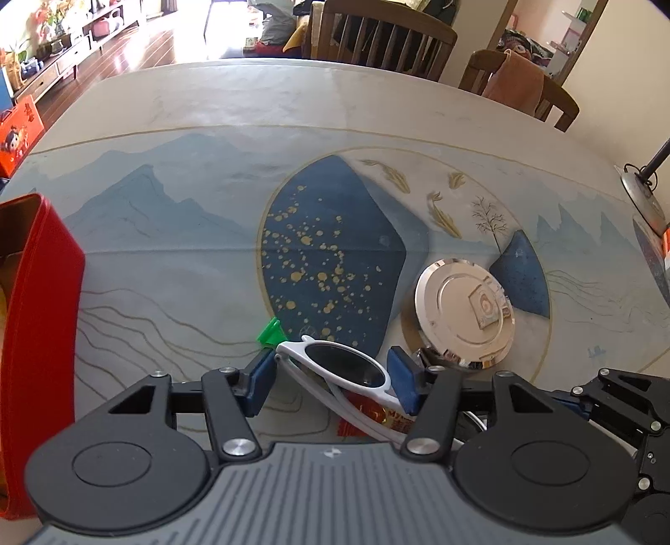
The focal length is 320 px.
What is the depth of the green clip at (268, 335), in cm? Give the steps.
Physical span ≈ 1.5 cm
Edges: (259, 342), (281, 328)
Span in the image = √((281 − 259)² + (342 − 328)²) = 26 px
Depth = focal length × physical span / span in the image = 320 × 1.5 / 26 = 18.5 cm
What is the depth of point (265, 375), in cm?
12.0
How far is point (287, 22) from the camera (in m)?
1.586
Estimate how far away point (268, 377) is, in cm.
12.3
